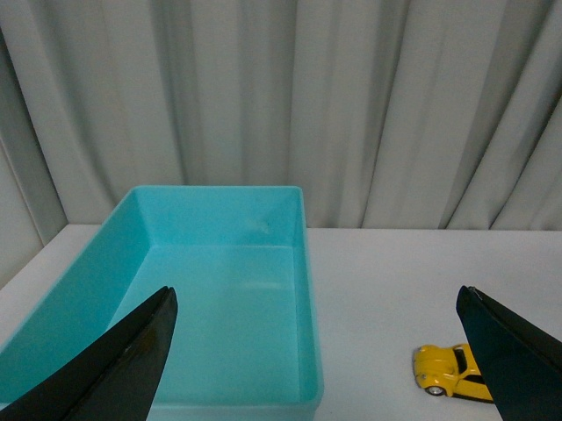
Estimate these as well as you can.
**Question:** Does going left move the gripper toward the yellow beetle toy at x=441, y=371?
**Answer:** No

**Question:** What should the robot do to move the yellow beetle toy at x=441, y=371 to where the turquoise box at x=220, y=317 is? Give the distances along the camera's left/right, up/down and forward/back. Give it in cm.
**Answer:** Left: 22.7 cm / up: 2.5 cm / forward: 9.6 cm

